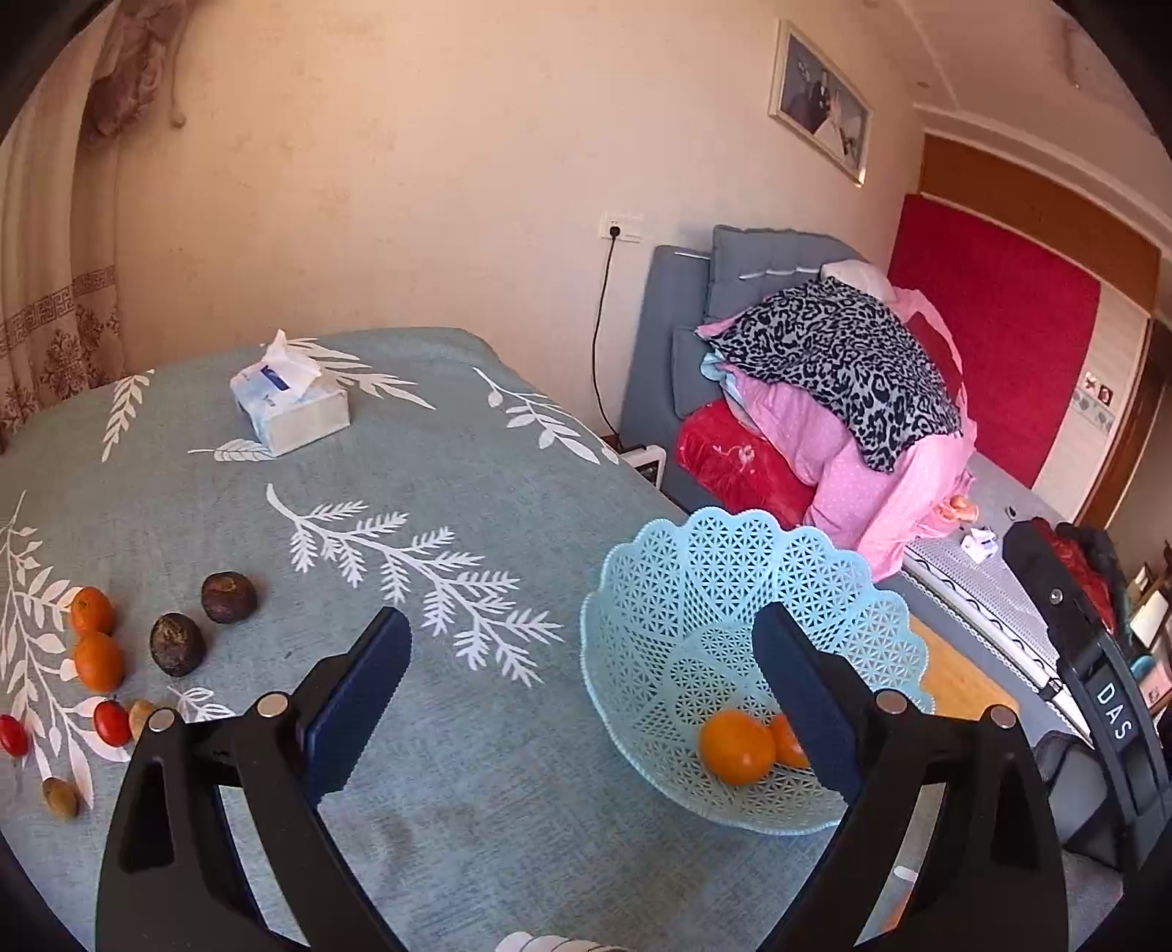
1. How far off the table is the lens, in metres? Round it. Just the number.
0.23
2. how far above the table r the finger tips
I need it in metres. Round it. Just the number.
0.13
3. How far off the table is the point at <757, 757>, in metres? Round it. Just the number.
0.04
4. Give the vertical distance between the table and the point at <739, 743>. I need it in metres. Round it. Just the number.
0.04
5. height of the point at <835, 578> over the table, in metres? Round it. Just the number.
0.05
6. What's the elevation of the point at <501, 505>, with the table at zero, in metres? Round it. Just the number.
0.00
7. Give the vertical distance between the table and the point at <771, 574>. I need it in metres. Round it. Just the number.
0.03
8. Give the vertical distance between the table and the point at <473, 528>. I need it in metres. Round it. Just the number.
0.00
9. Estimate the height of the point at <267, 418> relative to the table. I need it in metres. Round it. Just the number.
0.04
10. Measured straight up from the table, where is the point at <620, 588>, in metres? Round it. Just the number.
0.04
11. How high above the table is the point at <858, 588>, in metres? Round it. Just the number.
0.06
